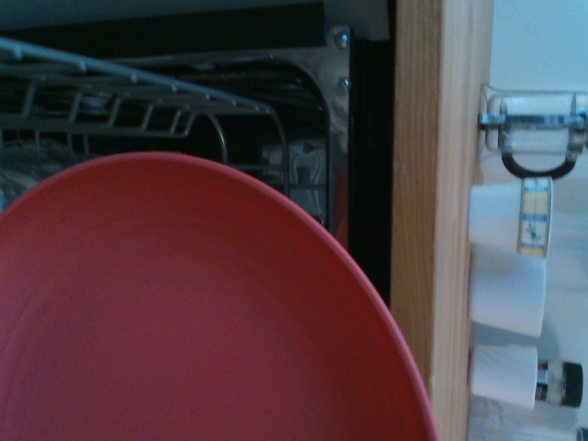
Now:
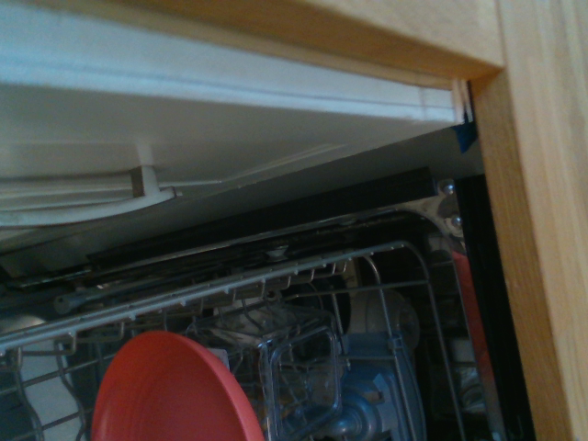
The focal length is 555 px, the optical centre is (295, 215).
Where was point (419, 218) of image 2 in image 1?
[294, 79]
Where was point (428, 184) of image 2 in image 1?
[318, 28]
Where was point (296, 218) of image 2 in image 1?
[133, 43]
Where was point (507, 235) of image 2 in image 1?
[412, 103]
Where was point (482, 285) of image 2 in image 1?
[353, 170]
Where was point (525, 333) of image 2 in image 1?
[398, 226]
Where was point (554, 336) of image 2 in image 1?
[431, 235]
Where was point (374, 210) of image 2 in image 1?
[242, 54]
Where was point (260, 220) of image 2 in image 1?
[80, 37]
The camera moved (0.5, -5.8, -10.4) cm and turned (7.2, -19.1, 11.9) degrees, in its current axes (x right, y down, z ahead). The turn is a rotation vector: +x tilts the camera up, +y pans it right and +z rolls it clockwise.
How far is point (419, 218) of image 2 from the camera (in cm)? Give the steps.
Same point in image 1: (294, 79)
Lens distortion: small
Without the rotation = (294, 79) rotated by (-7.2, 19.1, -11.9) degrees = (460, 130)
Disparity in y = 130 - 218 = -88 px
Pixels from centre = 130 - 215 = -85 px
Depth = (focal length * move down - pixels from centre * move ahead) / disparity = (555 * (-5.8) - (-85) * (-10.4)) / (-88) = (-3219 - 884) / (-88) = -4103 / (-88) = 46.6 cm
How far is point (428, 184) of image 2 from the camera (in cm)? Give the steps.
Same point in image 1: (318, 28)
Lens distortion: small
Without the rotation = (318, 28) rotated by (-7.2, 19.1, -11.9) degrees = (473, 74)
Disparity in y = 74 - 184 = -110 px
Pixels from centre = 74 - 215 = -141 px
Depth = (focal length * move down - pixels from centre * move ahead) / disparity = (555 * (-5.8) - (-141) * (-10.4)) / (-110) = (-3219 - 1466.4) / (-110) = -4685.4 / (-110) = 42.6 cm
